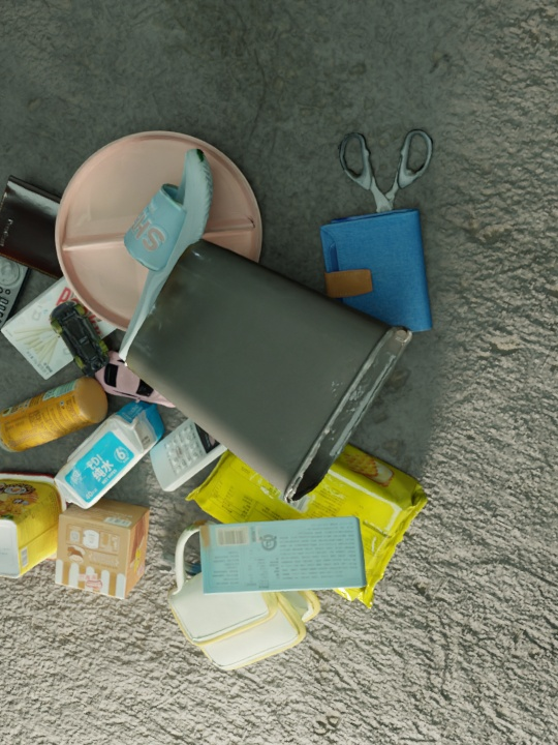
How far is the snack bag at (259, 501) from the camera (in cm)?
108.5
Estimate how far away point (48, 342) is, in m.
1.124
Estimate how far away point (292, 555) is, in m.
0.997
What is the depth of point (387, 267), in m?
0.994
